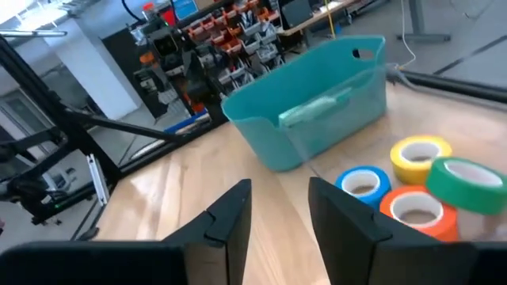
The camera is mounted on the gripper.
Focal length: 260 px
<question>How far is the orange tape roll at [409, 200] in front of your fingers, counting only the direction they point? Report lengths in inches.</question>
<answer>5.1</answer>
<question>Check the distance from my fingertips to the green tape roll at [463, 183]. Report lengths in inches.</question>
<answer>7.9</answer>
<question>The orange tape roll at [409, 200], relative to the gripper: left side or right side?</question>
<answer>right</answer>
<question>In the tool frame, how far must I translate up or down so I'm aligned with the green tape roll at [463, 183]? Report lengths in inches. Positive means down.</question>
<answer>2.0</answer>
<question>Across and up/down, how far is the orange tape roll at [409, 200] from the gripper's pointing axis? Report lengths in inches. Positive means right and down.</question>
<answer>[5.9, 3.6]</answer>
